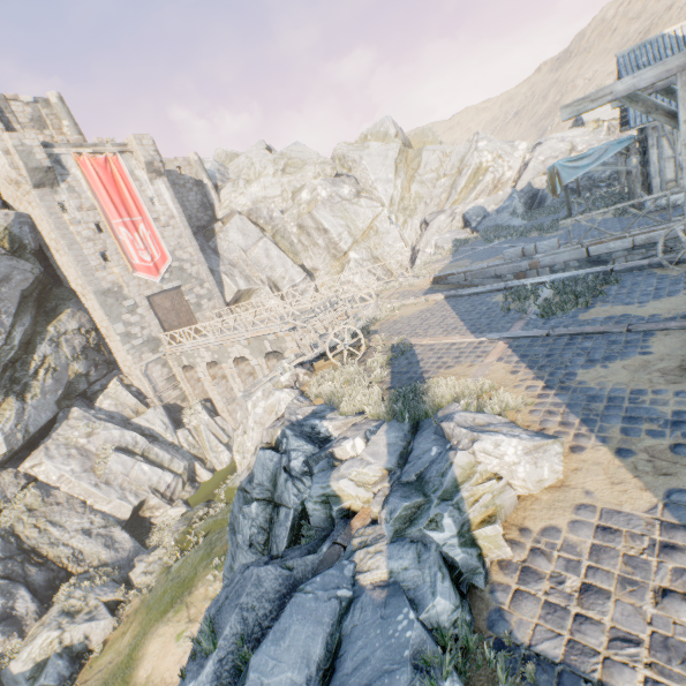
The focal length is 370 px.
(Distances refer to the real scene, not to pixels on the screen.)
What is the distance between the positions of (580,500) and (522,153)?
110 feet

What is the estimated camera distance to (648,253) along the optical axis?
12.8 m

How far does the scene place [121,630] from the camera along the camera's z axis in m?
15.3

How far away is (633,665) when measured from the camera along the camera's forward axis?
262 cm

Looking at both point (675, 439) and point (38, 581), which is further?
point (38, 581)

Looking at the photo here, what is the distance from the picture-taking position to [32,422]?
67.3 feet

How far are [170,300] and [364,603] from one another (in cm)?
2875

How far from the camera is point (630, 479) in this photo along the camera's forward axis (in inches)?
160

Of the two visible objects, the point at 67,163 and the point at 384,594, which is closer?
the point at 384,594

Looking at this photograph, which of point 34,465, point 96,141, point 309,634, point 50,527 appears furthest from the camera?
point 96,141

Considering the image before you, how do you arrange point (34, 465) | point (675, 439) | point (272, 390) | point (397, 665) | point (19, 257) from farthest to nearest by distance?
1. point (19, 257)
2. point (34, 465)
3. point (272, 390)
4. point (675, 439)
5. point (397, 665)

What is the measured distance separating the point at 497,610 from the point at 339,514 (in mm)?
2366

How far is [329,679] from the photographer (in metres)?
3.08

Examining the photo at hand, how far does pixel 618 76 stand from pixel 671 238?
30.1 feet

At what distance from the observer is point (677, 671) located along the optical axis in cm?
251

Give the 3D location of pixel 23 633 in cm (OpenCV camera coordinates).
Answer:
(-1309, 1196, 1533)

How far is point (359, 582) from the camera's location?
12.7ft

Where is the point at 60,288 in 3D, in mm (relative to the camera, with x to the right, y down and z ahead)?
(-18490, -3531, 24846)

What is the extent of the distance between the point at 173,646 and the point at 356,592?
1347cm

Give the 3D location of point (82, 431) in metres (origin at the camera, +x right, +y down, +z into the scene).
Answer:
(-15.24, 5.23, 22.01)

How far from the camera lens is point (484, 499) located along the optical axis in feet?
13.3

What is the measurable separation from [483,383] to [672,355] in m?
2.94

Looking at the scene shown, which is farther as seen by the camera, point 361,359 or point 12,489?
point 12,489
